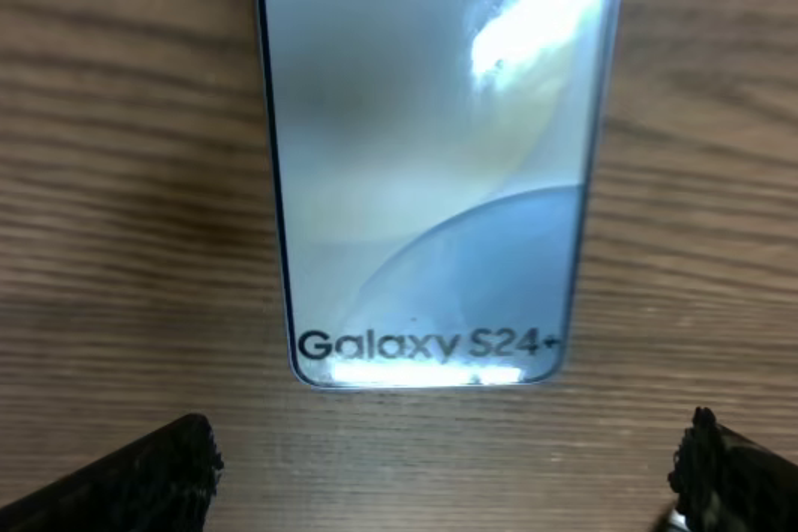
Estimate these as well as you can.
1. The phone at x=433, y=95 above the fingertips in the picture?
yes
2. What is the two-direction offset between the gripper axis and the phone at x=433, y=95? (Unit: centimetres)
0.4 to the left, 6.0 up
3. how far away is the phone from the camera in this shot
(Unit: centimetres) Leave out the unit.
10.9
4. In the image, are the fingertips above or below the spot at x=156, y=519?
above
